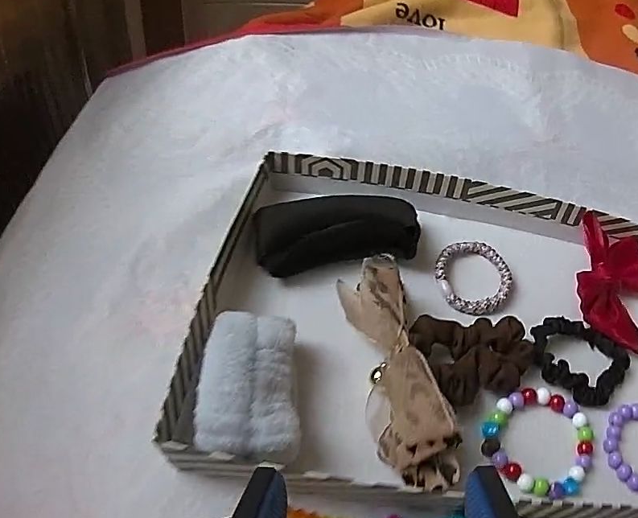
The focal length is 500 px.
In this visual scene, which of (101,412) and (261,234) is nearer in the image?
(101,412)

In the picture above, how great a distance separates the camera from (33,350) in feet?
0.903

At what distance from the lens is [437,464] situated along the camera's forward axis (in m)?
0.208

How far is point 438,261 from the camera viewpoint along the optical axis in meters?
0.322

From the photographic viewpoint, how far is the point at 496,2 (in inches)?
18.16

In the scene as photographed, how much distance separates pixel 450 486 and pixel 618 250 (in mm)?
229

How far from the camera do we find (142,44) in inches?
26.80

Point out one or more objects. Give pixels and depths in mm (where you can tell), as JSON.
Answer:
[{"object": "leopard ribbon", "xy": [406, 391], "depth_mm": 225}, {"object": "red bow", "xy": [611, 278], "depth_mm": 304}, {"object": "black scrunchie", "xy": [583, 359], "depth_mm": 279}, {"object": "multicolour bead bracelet", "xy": [539, 445]}, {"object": "black clip", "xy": [338, 234], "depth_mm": 306}, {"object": "light blue fluffy clip", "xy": [249, 395], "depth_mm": 215}]

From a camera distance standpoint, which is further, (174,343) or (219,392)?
(174,343)

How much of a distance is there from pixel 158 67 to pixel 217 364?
35.7 centimetres

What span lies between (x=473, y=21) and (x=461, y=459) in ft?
1.406

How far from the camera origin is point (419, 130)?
15.50 inches

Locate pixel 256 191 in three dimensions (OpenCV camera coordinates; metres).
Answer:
(-0.043, -0.047, 0.339)

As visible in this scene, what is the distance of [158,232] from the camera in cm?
34.5

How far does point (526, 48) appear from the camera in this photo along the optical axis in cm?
43.0

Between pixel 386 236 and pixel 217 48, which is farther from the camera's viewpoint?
pixel 217 48

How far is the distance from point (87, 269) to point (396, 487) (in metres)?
0.251

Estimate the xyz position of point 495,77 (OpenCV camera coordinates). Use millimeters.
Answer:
(155, -174, 418)
